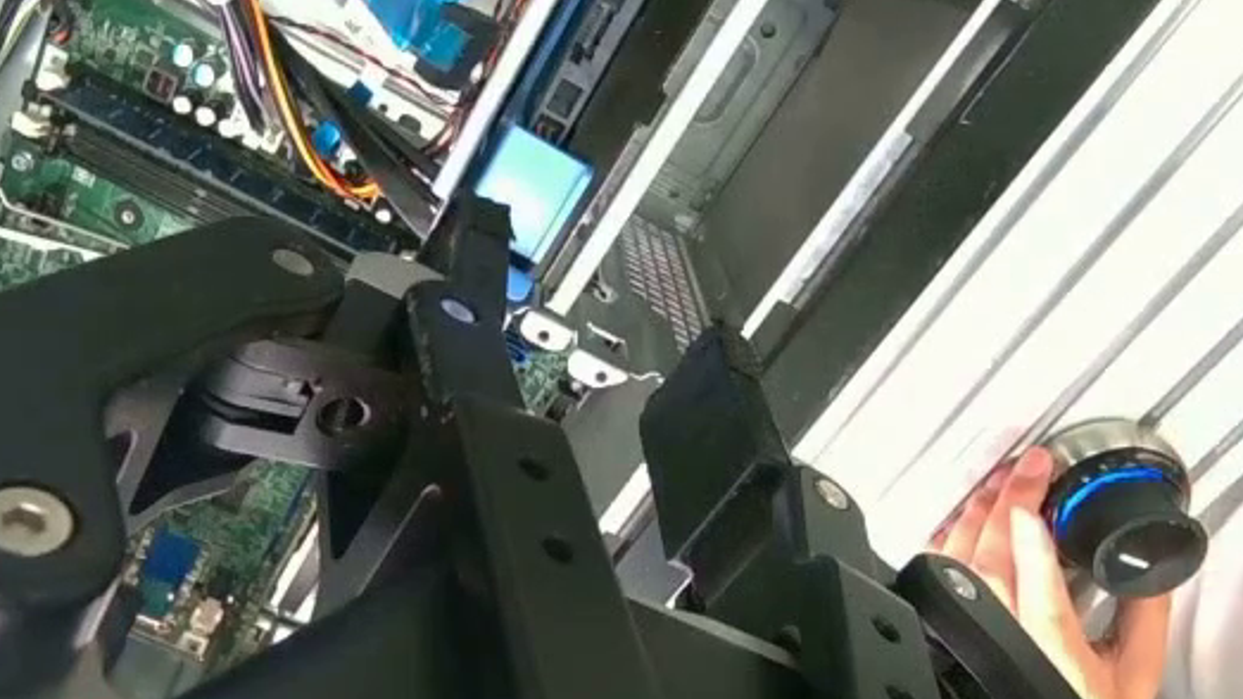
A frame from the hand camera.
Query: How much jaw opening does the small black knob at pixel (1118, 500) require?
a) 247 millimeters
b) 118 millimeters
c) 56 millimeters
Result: c
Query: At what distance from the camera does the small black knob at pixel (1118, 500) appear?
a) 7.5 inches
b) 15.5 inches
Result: b
